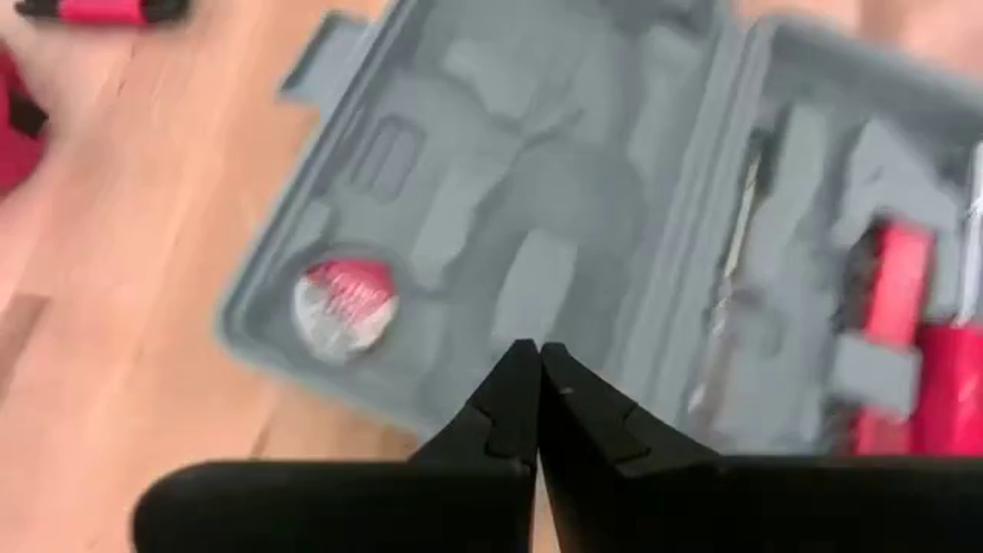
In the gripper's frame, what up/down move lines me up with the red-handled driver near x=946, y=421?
Down: 4.6 centimeters.

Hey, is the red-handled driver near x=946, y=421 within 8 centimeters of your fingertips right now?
No.

